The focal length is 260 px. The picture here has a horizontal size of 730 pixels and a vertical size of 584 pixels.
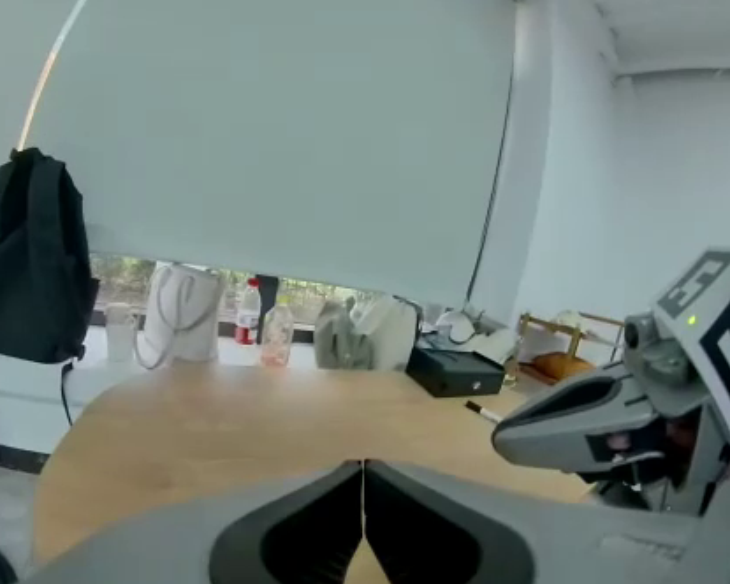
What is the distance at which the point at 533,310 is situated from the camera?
44.36 inches

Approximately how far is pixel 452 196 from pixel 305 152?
64.9 cm

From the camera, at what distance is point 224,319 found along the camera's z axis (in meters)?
0.853

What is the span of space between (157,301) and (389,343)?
664 mm

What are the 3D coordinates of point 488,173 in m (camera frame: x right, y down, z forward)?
(0.594, -0.593, 1.201)

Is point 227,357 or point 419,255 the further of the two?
point 419,255

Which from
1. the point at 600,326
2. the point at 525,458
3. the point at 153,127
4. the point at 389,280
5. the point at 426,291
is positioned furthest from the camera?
the point at 600,326

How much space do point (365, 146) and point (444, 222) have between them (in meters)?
0.456

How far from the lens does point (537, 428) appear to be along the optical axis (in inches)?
5.10

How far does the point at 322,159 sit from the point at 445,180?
1.779ft

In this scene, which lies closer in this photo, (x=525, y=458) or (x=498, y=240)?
(x=525, y=458)

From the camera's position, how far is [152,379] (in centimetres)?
39.2

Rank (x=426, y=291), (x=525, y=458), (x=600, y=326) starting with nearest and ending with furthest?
(x=525, y=458), (x=426, y=291), (x=600, y=326)

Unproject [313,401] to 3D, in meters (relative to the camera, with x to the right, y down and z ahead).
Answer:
(-0.096, 0.204, 0.462)

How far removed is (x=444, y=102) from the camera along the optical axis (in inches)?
40.12

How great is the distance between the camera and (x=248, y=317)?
0.753 meters

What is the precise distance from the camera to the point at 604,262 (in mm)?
1394

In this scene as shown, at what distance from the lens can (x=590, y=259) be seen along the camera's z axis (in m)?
1.301

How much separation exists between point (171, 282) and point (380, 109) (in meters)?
0.896

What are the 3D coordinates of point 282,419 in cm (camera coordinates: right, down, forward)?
(-13.5, 20.3, 38.5)

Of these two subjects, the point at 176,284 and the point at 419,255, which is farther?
the point at 419,255

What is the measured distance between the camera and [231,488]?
0.746 feet

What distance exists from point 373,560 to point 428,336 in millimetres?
869
